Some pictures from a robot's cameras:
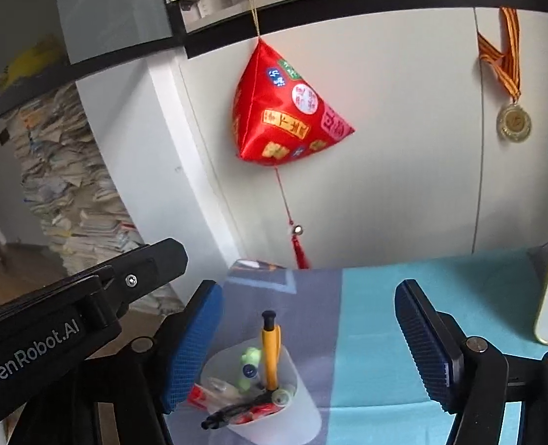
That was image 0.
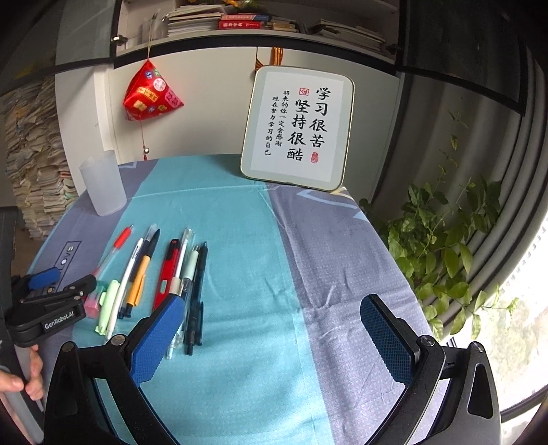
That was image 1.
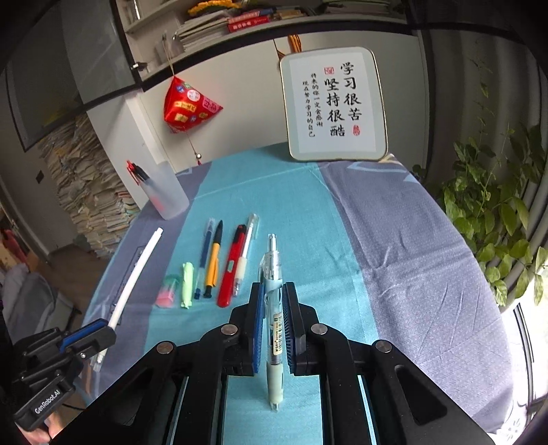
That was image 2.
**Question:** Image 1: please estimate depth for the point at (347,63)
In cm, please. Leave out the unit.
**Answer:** 49.5

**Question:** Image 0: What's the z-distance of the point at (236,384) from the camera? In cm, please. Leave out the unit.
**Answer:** 17.7

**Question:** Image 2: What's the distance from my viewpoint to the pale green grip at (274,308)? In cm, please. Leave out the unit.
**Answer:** 12.2

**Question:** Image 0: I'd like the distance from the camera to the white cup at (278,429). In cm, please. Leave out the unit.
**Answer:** 18.2

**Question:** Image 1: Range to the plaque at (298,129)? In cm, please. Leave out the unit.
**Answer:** 35.0

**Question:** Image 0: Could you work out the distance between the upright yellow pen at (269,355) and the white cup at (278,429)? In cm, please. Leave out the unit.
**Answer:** 6.1

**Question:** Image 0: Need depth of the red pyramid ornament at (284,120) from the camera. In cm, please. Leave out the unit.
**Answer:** 37.8

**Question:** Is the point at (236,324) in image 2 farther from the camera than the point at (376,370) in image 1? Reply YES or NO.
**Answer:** NO

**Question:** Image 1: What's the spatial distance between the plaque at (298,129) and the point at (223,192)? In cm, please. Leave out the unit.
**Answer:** 17.9

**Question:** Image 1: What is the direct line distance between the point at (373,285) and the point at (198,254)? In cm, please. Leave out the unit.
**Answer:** 20.9

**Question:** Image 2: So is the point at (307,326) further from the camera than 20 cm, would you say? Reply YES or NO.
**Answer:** NO

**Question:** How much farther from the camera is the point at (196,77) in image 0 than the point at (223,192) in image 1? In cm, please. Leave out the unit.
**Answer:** 15.5

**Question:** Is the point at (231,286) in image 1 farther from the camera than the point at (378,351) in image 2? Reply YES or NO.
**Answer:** YES

